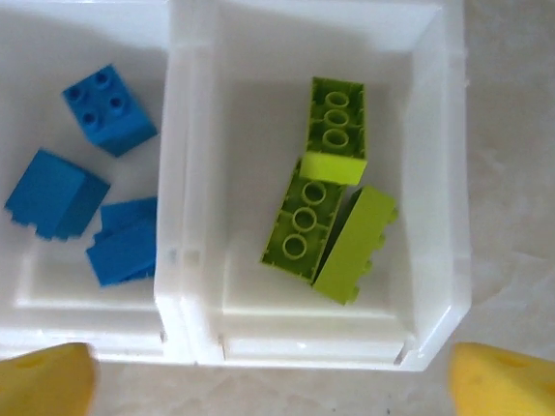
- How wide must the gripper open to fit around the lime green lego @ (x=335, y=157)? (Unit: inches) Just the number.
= 1.2
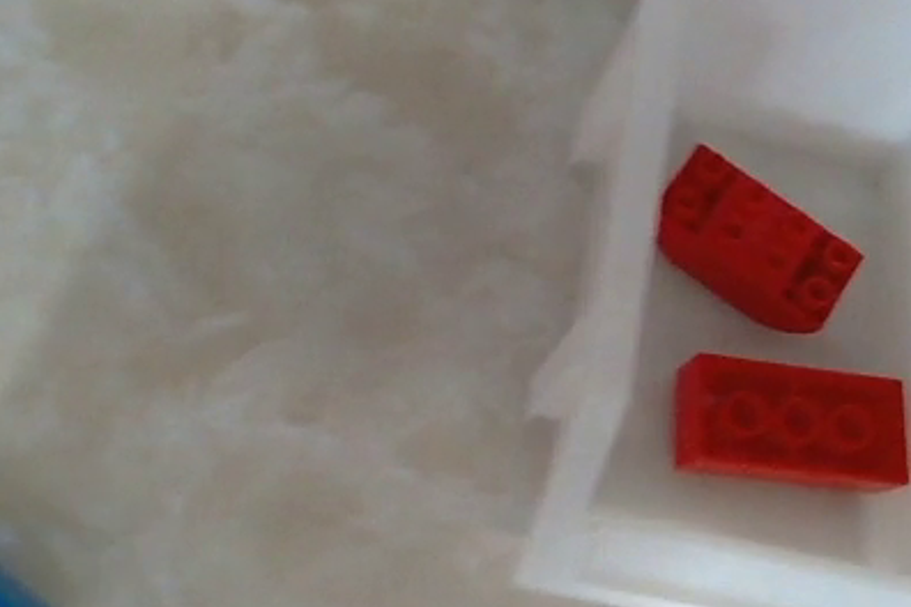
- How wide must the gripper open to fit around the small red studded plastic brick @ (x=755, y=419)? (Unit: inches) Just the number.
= 1.3
